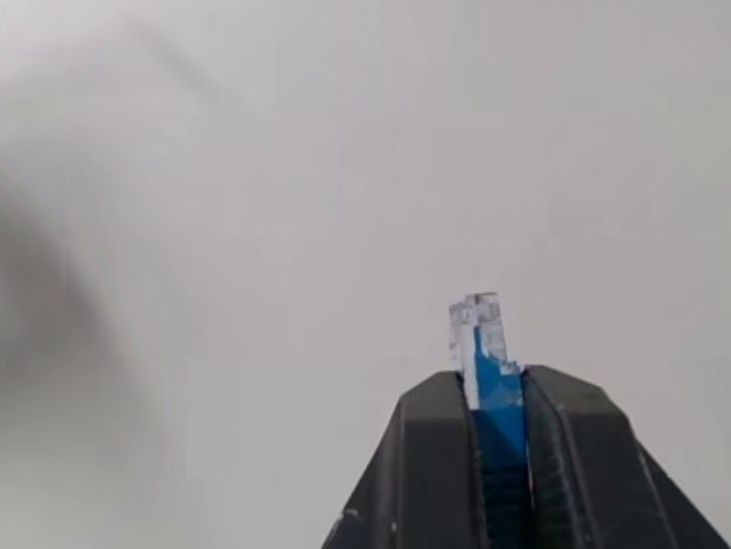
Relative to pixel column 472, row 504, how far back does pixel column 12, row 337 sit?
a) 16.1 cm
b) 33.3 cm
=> a
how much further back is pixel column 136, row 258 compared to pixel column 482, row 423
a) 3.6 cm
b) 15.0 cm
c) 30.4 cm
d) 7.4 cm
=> b
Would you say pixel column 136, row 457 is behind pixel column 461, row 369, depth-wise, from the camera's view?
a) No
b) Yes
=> b
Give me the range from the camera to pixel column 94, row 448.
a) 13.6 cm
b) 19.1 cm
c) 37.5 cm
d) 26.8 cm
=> b
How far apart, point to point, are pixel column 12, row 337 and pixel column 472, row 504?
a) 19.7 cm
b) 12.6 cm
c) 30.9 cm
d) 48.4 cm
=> a
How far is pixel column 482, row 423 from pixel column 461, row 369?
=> 1.2 cm
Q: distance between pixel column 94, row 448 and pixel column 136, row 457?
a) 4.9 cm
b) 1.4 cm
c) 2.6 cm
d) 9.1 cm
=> b
